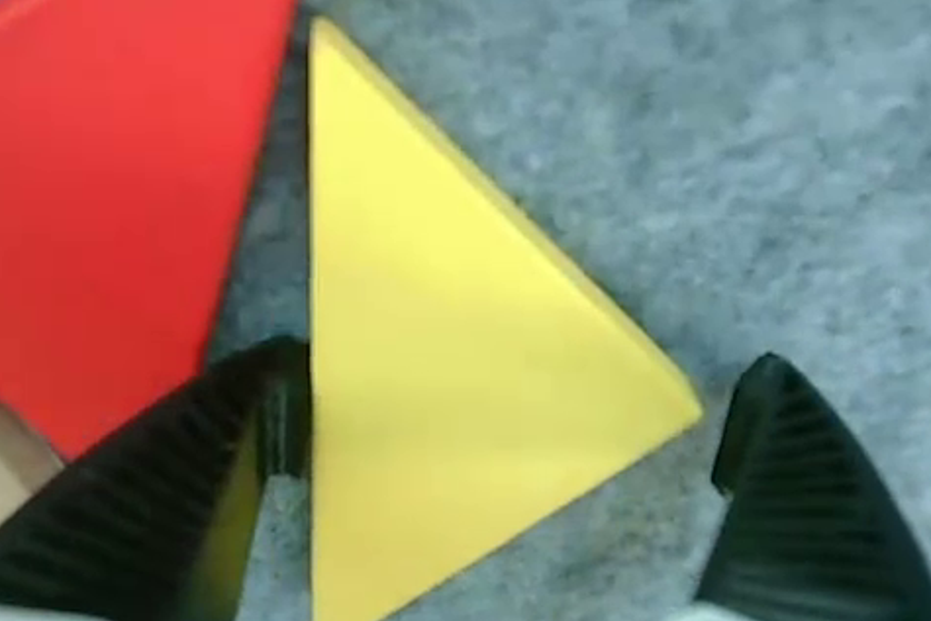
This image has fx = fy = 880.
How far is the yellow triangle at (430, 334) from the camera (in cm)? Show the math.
Real span: about 4.1 cm
Edges: (313, 335), (644, 334)
Span in the image = sqrt((644 - 313)^2 + (335 - 334)^2) = 331 px
Distance from the camera = focal length * real span / span in the image = 880 * 4.1 / 331 = 10.9 cm
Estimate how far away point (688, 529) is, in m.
0.132
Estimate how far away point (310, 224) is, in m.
0.104
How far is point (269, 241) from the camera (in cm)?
10.6
